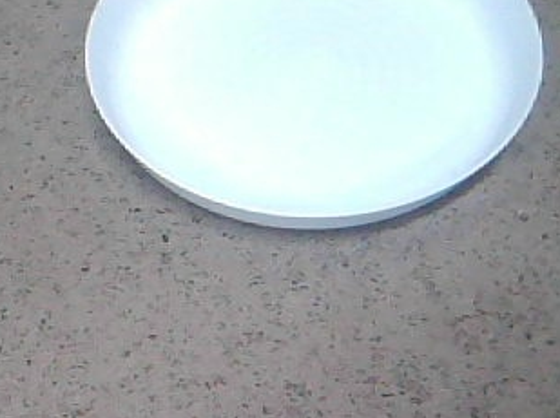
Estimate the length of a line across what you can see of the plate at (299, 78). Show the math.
True size ≈ 17.8 cm
Opposite edges: (87, 80), (539, 80)
Size in pixels = 539 − 87 = 452 px
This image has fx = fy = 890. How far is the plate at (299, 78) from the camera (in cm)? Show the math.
Depth = focal length × true size ÷ size in pixels = 890 × 17.8 ÷ 452 = 35.0 cm
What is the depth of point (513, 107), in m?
0.347
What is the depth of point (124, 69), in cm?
37.6
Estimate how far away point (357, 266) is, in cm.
32.9
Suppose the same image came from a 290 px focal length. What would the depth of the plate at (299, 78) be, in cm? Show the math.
Depth = focal length × true size ÷ size in pixels = 290 × 17.8 ÷ 452 = 11.4 cm
